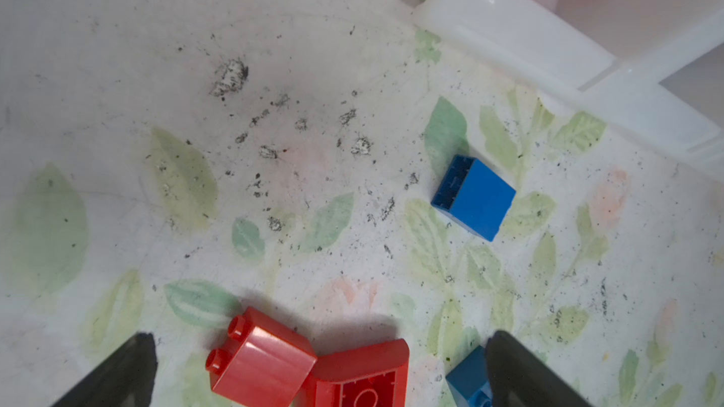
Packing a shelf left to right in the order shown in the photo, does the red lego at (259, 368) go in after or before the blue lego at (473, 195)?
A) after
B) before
B) before
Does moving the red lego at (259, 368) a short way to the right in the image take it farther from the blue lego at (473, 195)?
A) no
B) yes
A) no
